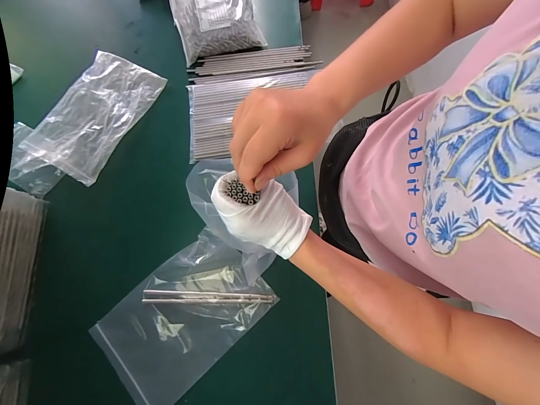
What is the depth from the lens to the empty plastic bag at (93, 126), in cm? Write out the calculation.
Edge pixels: (132, 63), (54, 166)
Actual span across the line of sight ~ 29.3 cm
Span in pixels = sqrt((132 - 54)**2 + (166 - 63)**2) = 129 px
Focal length ~ 260 px
Distance from the camera = focal length * actual span / span in pixels = 260 * 29.3 / 129 = 59.1 cm
